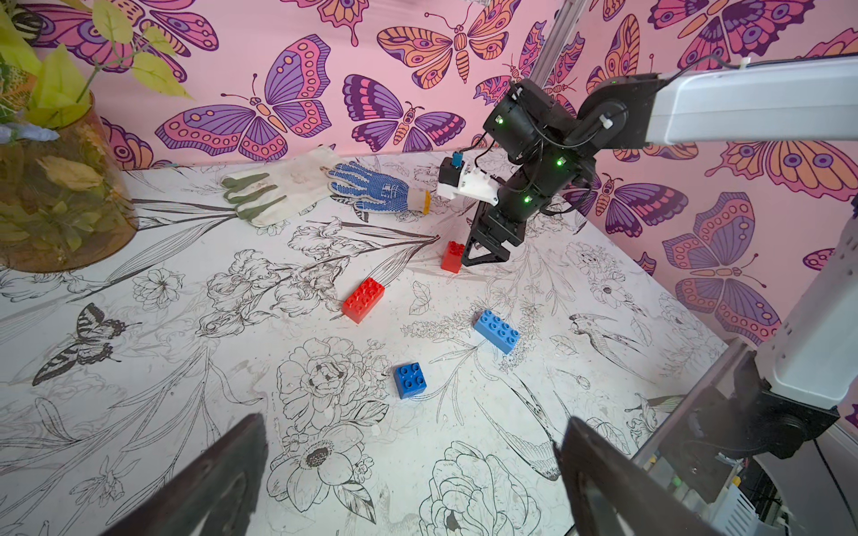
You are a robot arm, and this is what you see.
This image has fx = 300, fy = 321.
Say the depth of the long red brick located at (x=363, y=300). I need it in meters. It's 0.434 meters away.
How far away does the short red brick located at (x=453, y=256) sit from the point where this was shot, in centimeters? Somewhere near 53.4 centimeters.
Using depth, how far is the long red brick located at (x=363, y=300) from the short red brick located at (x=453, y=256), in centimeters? Somewhere around 18.4 centimeters.
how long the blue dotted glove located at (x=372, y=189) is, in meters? close to 0.211 meters
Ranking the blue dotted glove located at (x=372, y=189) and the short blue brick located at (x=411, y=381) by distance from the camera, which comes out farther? The blue dotted glove is further.
